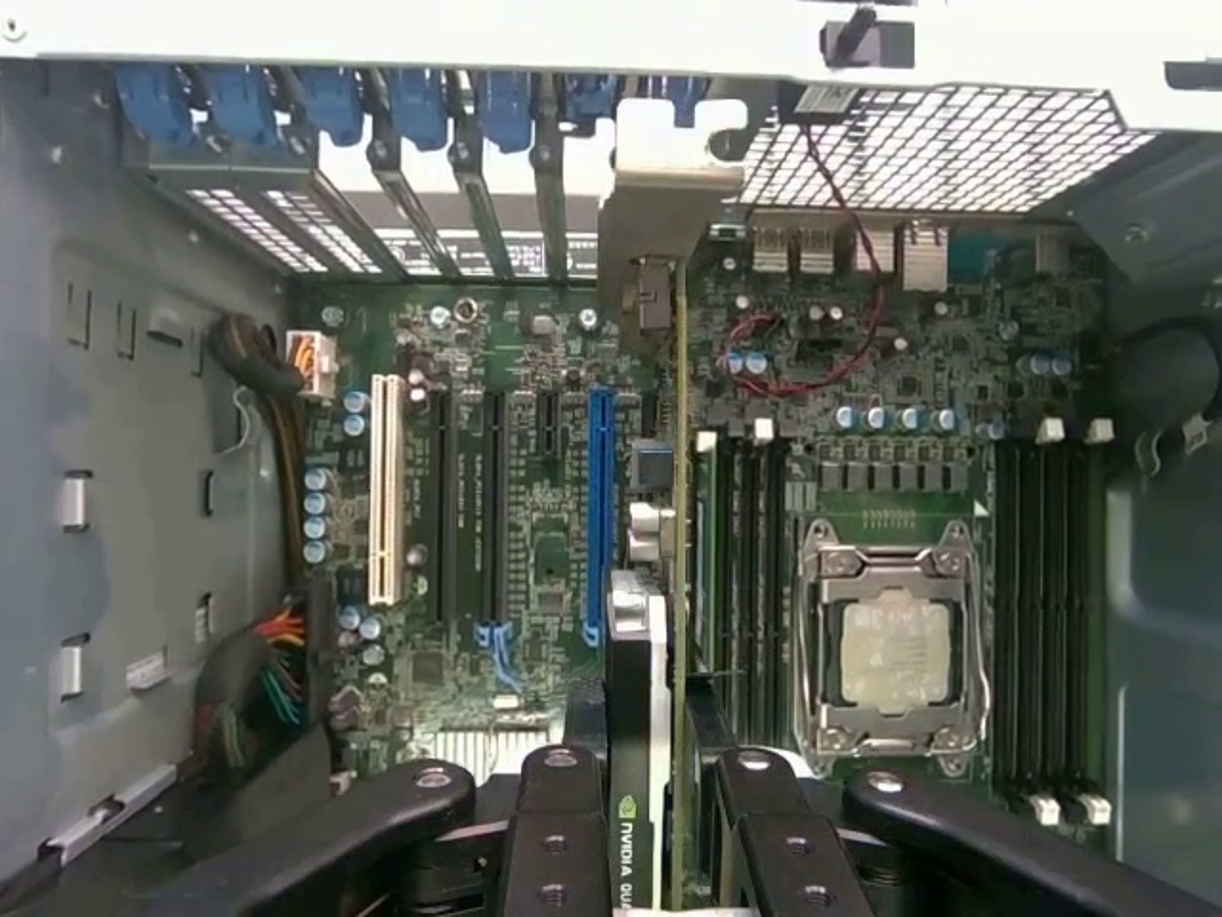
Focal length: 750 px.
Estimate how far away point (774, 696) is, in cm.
29.5
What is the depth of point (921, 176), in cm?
23.5
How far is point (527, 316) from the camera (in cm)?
29.7
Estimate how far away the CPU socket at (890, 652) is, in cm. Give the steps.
True size ≈ 8.3 cm
Edge pixels: (890, 547), (890, 757)
Apparent size = 757 - 547 = 210 px
Depth = focal length × true size / apparent size = 750 × 8.3 / 210 = 29.6 cm
